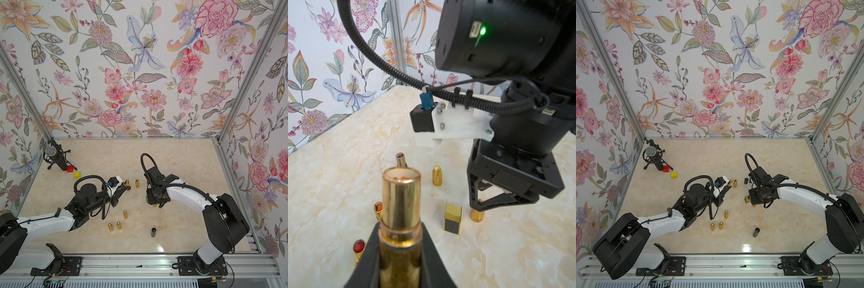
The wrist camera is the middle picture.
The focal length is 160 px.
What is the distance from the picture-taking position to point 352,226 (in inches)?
10.34

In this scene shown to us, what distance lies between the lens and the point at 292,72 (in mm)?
384

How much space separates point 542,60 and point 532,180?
0.09 metres

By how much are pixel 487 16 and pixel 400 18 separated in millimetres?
733

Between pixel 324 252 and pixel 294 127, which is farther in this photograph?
pixel 294 127

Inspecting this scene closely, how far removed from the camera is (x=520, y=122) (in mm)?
150

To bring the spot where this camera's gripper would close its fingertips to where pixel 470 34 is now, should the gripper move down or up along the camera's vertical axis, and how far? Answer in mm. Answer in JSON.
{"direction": "up", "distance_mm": 107}

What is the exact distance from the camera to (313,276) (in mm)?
209

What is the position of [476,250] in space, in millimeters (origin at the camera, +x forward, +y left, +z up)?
(249, -59, -141)

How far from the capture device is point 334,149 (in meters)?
0.42

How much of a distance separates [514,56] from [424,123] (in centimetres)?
9.2

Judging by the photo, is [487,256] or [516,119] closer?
[516,119]

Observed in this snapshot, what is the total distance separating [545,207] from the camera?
0.993 ft

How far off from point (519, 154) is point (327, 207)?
32.5 centimetres

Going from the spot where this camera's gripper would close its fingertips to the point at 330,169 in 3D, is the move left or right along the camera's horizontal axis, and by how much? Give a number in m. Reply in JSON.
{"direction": "left", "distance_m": 0.232}

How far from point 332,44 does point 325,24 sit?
5.2cm

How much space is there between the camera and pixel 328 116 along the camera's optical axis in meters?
0.52

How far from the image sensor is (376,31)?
0.61 metres

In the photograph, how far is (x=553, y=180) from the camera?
0.16 meters

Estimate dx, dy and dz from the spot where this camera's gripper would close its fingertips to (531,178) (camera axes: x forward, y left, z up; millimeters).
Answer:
(58, -98, 22)

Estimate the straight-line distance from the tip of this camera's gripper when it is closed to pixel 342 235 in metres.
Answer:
0.23

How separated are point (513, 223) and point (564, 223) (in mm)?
68

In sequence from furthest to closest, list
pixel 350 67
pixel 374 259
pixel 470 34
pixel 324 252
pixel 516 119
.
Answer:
pixel 350 67
pixel 324 252
pixel 516 119
pixel 470 34
pixel 374 259

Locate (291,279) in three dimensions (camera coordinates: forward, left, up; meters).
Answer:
(0.204, 0.205, -0.186)

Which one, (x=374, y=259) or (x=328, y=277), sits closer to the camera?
(x=374, y=259)

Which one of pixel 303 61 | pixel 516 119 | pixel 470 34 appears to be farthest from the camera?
pixel 303 61

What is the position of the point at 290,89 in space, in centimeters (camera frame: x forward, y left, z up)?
(38.8, 40.4, 14.7)
